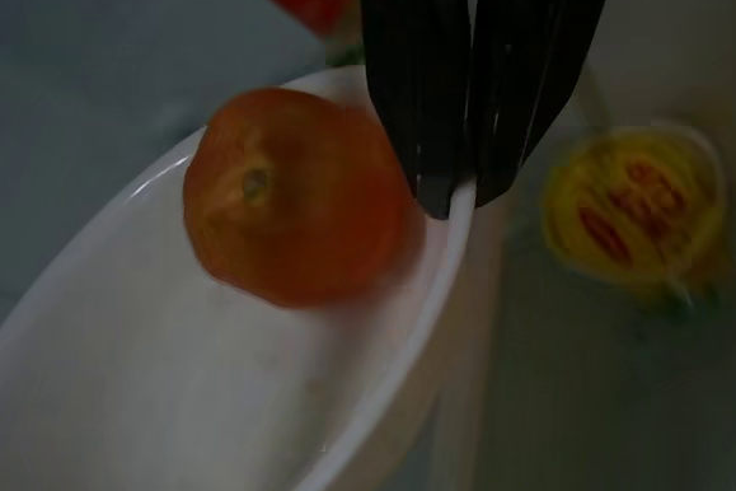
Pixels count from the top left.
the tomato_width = 0.058 m
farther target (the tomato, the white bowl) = the white bowl
